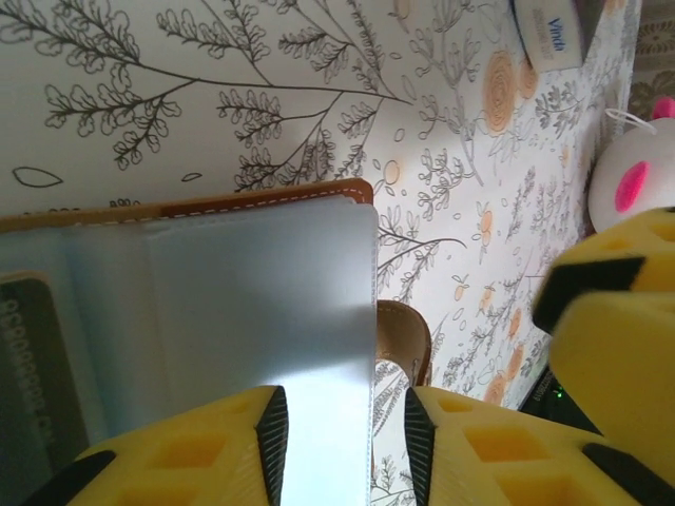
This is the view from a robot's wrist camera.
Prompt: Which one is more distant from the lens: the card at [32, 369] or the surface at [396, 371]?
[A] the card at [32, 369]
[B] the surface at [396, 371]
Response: [B]

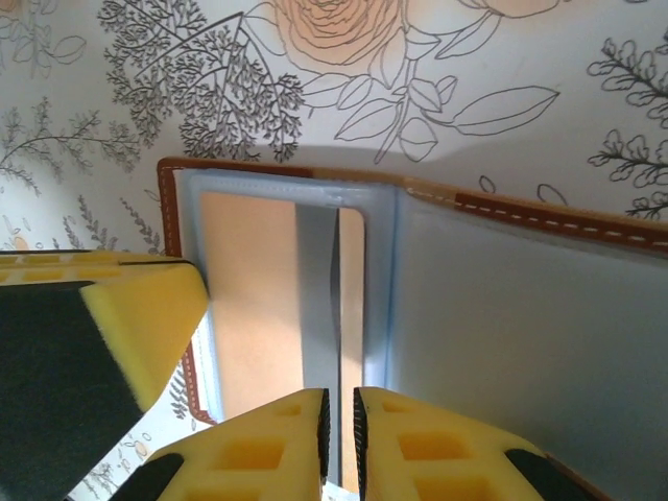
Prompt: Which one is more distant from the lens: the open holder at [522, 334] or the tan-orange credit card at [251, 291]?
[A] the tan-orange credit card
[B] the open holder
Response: [A]

